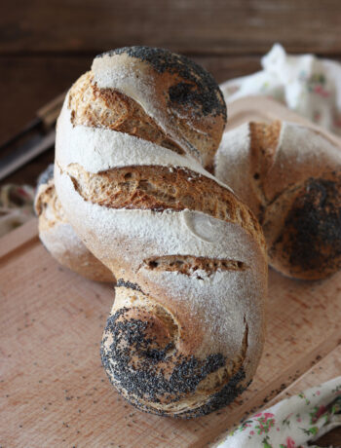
[request] How far into the scene is the twisted bread loaf near x=164, y=231, counting from the camera?
[reply] 419 mm
[request] What is the length of the twisted bread loaf near x=164, y=231 at its widest or tallest, whichever is longer?
[reply] 170 mm
